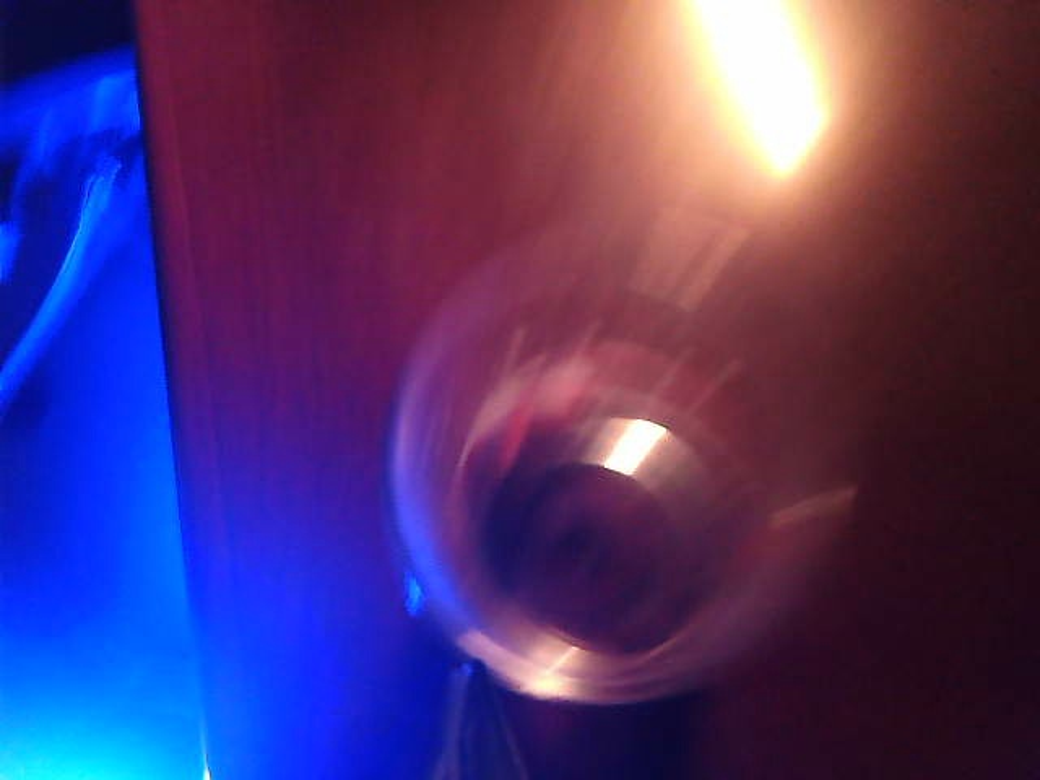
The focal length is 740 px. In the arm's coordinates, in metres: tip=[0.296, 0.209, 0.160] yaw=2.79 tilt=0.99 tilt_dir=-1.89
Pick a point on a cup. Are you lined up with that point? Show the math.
Cup: pixel (592, 537)
Where the gripper would land if lowered straight down: (520, 706)
Gap right in the picture ≈ 0.020 m
Gap up in the picture ≈ 0.045 m
Picture right, in the arm's axes = (cos(yaw), sin(yaw)) = (cos(2.79), sin(2.79)) = (-0.939, 0.344)
Picture up, in the arm's axes = (-sin(yaw), cos(yaw)) = (-0.344, -0.939)
Move = gap right · picture right + gap up · picture up = 0.020 · (-0.939, 0.344) + 0.045 · (-0.344, -0.939) = (-0.034, -0.035) m
Target = tip + move = (0.296, 0.209) + (-0.034, -0.035) = (0.262, 0.174) m
Length of the move = √((-0.034)² + (-0.035)²) = 0.049 m
Lined up (within 0.02 m)? 0.049 ≥ 0.02, so no
